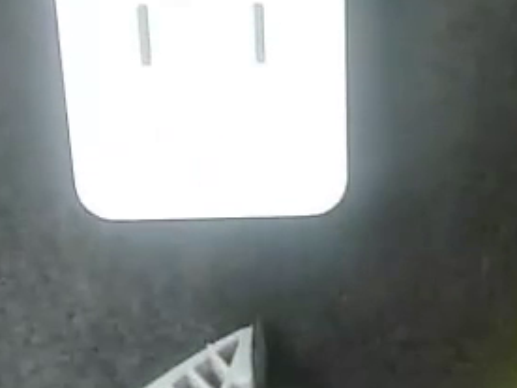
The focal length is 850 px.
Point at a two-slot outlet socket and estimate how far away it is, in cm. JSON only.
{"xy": [205, 4], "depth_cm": 9.8}
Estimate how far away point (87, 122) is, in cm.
10.3
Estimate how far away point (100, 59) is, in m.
0.100
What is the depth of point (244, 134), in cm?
10.2
